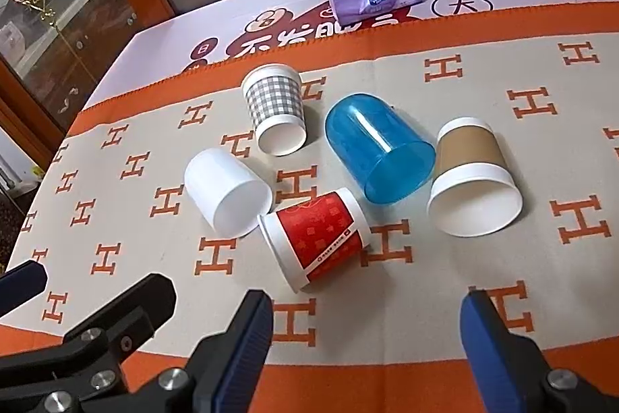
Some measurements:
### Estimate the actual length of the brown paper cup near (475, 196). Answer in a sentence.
Based on the photo, the length of the brown paper cup near (475, 196) is estimated at 10 cm.

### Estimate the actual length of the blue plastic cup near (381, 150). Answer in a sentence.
Based on the photo, the length of the blue plastic cup near (381, 150) is estimated at 11 cm.

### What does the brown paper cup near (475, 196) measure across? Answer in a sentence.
The breadth of the brown paper cup near (475, 196) is about 7 cm.

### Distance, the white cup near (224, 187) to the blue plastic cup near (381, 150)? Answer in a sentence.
The straight-line distance between the white cup near (224, 187) and the blue plastic cup near (381, 150) is 15 cm.

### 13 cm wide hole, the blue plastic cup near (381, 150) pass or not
yes

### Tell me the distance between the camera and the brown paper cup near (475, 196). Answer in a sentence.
Relative to the camera, the brown paper cup near (475, 196) sits at a depth of 36 cm.

